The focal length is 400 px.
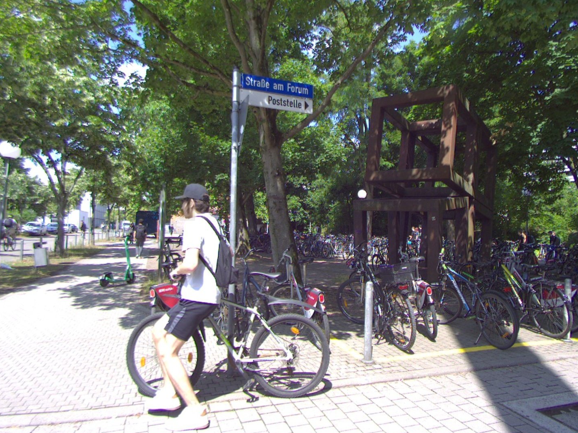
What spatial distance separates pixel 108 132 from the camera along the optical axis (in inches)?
675

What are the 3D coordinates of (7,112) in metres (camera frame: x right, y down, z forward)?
(-6.65, -2.36, 9.67)

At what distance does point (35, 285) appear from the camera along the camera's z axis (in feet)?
32.8

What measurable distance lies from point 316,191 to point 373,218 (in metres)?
6.11

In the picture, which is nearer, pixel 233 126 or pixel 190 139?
pixel 233 126

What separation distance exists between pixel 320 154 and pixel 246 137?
331 centimetres

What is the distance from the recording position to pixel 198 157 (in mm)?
17053

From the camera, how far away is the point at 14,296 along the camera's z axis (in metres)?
8.41

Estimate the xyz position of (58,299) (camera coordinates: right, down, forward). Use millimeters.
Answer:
(-4714, 1627, 8267)

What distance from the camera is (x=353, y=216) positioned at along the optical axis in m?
10.1

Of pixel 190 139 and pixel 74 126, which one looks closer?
pixel 74 126

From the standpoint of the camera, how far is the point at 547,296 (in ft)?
18.7

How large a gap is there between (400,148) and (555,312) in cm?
724

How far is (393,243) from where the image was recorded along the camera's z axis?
11653 millimetres

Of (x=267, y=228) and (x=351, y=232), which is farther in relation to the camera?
(x=351, y=232)

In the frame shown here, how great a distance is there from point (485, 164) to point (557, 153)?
15.6 ft

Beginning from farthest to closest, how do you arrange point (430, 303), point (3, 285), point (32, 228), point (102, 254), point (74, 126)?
point (32, 228)
point (102, 254)
point (74, 126)
point (3, 285)
point (430, 303)

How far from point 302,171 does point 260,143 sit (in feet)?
28.5

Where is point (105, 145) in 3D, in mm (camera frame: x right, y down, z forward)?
(-7488, -2776, 16569)

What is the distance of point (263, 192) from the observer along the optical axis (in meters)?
7.71

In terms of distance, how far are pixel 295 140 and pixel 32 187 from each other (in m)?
43.6

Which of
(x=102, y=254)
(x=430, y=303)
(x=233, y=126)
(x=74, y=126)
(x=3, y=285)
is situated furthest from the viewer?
(x=102, y=254)

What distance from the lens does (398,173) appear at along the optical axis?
986 cm
